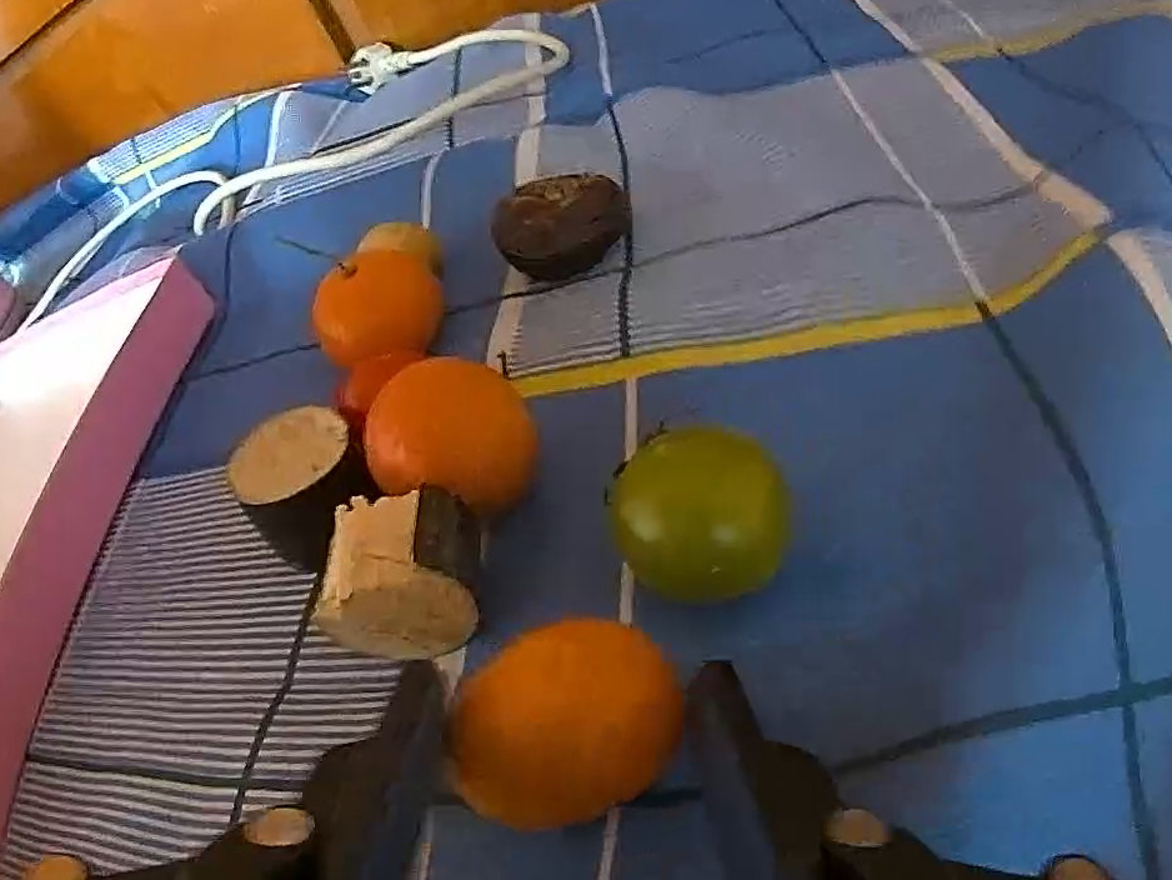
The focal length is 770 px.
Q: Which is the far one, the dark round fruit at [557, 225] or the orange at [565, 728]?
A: dark round fruit
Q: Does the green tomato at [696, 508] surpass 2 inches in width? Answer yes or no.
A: no
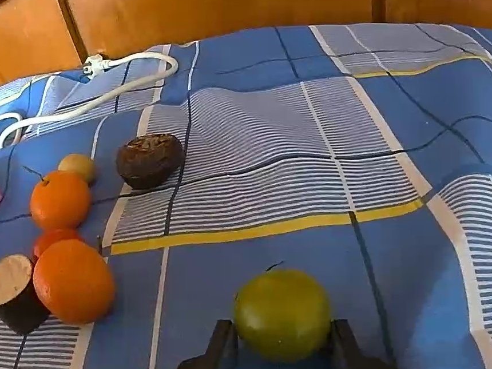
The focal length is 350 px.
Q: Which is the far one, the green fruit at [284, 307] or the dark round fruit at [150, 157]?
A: dark round fruit
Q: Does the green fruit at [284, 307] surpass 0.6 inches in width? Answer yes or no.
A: yes
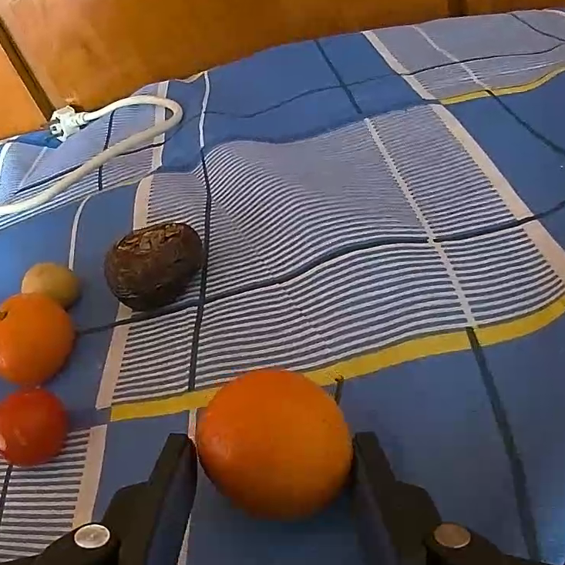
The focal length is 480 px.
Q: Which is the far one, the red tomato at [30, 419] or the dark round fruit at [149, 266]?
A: dark round fruit
